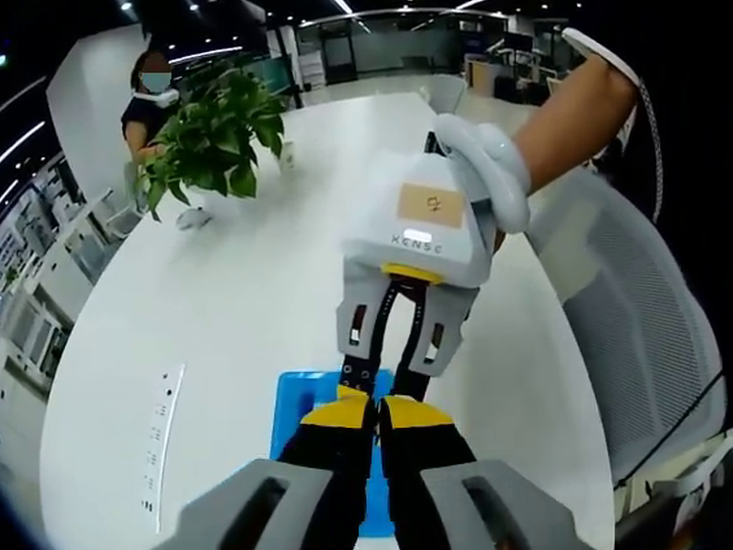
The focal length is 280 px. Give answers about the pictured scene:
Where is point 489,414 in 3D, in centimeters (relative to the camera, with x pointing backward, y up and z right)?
(-25.1, -15.3, 13.3)

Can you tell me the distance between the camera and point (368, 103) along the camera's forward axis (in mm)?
1274

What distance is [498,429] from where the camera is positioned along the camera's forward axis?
0.237m

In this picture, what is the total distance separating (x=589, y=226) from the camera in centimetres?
31.7

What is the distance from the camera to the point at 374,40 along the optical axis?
4.409 meters

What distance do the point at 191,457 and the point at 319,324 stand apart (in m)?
0.269

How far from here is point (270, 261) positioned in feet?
1.562

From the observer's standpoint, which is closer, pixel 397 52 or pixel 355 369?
pixel 355 369

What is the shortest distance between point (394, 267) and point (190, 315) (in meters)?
0.455

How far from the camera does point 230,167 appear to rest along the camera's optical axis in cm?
48.4

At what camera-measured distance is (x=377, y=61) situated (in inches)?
189.58

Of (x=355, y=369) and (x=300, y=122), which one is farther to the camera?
(x=300, y=122)

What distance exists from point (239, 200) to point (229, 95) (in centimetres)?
29.7

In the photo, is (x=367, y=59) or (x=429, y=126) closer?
(x=429, y=126)

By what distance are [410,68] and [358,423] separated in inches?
263.93

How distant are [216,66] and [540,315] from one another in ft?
20.997

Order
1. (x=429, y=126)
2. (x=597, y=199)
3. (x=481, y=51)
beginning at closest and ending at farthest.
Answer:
(x=597, y=199) → (x=429, y=126) → (x=481, y=51)

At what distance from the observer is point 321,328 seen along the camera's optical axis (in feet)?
1.198

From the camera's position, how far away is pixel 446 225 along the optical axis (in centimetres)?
9.8

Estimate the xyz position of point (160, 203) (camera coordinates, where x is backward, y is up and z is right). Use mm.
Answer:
(-845, 283, -830)

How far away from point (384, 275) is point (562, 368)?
278 millimetres

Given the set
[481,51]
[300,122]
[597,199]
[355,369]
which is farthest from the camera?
[481,51]

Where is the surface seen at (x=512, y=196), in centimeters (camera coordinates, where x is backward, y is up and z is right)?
(-9.4, 3.1, 5.8)
